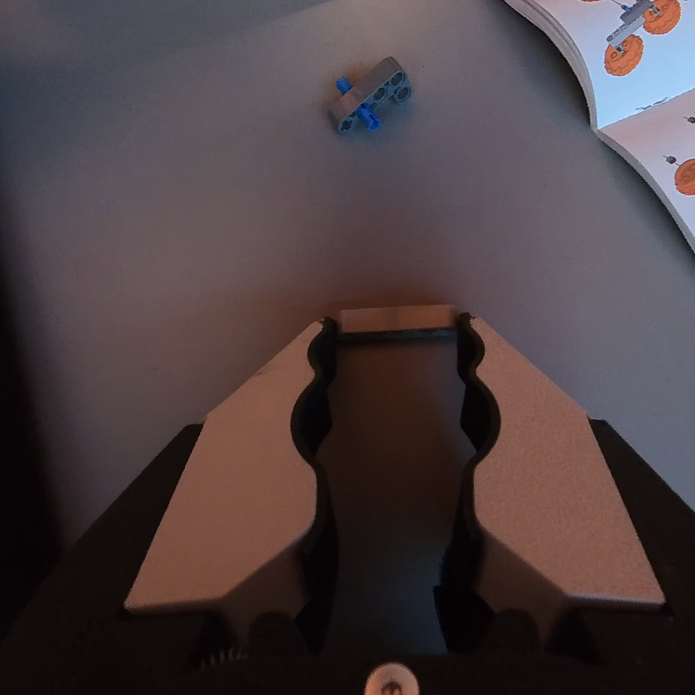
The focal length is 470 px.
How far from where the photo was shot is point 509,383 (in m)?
0.101

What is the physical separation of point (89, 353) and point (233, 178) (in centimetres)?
7.8

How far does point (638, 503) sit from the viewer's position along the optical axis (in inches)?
2.76

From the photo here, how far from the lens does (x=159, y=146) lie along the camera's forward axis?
0.190 m

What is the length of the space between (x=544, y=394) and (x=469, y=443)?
0.047m

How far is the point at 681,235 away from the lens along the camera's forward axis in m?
0.151

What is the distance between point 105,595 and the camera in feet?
0.218

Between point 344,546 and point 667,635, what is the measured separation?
93mm

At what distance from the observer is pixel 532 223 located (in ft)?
0.525

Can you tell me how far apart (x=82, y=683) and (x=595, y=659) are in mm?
61

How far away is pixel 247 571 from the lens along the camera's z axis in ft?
0.221

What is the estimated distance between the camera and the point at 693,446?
12.9cm

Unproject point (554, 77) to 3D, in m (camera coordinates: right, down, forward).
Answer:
(0.082, -0.105, 0.179)

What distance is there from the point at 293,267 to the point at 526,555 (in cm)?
12.5

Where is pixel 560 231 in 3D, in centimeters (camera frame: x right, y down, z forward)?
(7.6, -4.0, 15.8)

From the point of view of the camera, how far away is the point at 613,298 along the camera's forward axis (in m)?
0.147

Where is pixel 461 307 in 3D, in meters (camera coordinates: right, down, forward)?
(0.039, -0.013, 0.154)
